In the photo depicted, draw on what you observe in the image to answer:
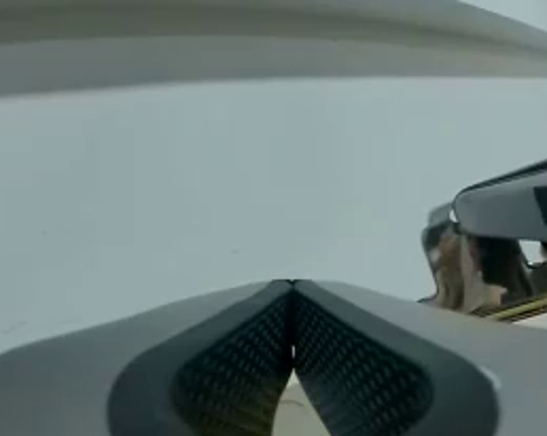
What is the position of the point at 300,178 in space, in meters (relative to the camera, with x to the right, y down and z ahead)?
(0.051, -0.075, 0.620)

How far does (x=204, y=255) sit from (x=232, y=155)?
179 millimetres

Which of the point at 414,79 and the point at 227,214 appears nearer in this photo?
the point at 227,214

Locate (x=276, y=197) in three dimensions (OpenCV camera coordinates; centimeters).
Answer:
(0.6, -3.7, 59.7)

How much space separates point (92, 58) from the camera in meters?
0.470

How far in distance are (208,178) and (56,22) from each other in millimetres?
396

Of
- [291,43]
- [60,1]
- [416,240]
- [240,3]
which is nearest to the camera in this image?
[60,1]

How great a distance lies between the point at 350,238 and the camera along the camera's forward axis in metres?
0.658

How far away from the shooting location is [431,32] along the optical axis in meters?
0.834

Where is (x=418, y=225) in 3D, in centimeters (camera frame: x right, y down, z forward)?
(35.0, 2.9, 74.3)

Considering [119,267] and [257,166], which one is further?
[257,166]

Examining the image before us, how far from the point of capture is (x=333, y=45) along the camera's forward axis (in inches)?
26.65

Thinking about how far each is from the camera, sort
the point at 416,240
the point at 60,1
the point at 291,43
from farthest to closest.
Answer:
the point at 416,240 → the point at 291,43 → the point at 60,1

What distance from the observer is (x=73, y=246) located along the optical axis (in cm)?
46.1

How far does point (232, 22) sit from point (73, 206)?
46.0 cm

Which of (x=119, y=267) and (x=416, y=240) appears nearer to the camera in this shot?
(x=119, y=267)

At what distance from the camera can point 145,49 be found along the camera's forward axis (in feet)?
1.661

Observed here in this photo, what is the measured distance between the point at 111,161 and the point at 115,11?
284mm

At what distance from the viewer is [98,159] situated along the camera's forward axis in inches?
18.82

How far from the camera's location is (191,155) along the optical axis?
53.9cm

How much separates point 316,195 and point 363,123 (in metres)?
0.220

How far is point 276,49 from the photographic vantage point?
0.614 meters

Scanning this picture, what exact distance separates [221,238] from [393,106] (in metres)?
0.535
